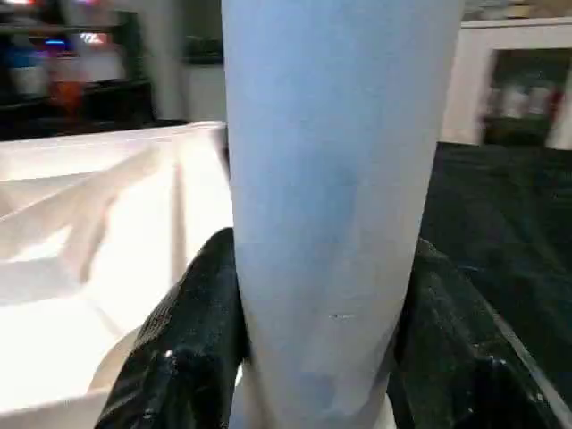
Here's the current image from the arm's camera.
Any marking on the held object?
Yes, there is a small dark mark on its lower part.

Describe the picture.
A black gripper holds a pale, tube-like object upright, with a white container on the left, a dark surface on the right and a blurry room behind.

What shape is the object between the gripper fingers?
It is a long, rounded cylinder that narrows slightly toward the bottom.

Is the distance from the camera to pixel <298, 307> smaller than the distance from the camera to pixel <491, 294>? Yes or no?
Yes.

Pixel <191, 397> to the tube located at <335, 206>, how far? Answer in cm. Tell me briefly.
Around 4 centimetres, point to point.

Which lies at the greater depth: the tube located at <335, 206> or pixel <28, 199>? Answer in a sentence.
That's pixel <28, 199>.

